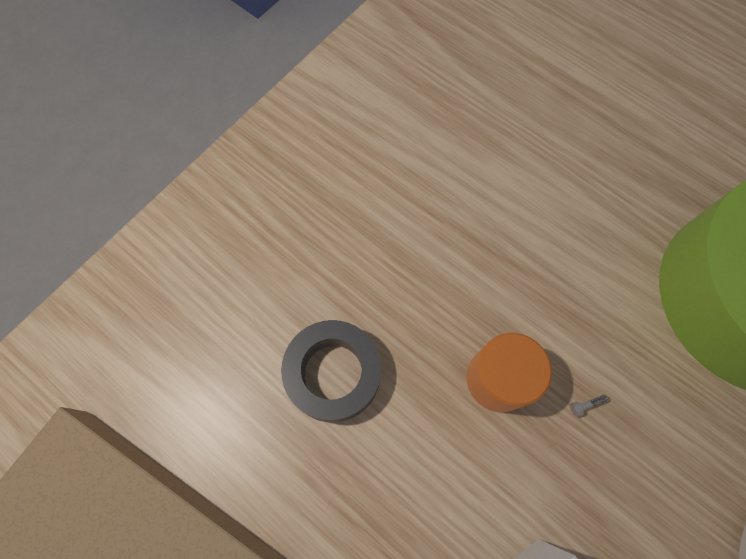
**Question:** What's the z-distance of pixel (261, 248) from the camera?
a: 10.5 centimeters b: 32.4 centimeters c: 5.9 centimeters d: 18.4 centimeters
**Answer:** b

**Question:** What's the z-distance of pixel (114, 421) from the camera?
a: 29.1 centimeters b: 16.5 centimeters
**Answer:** a

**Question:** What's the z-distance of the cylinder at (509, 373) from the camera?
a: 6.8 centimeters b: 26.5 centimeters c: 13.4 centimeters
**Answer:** b

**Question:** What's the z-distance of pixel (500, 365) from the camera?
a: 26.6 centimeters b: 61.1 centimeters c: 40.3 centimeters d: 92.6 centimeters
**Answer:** a

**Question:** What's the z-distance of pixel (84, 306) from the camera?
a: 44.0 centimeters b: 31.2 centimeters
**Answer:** b

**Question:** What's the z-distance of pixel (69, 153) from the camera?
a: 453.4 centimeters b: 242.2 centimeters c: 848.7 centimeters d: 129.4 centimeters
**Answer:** d

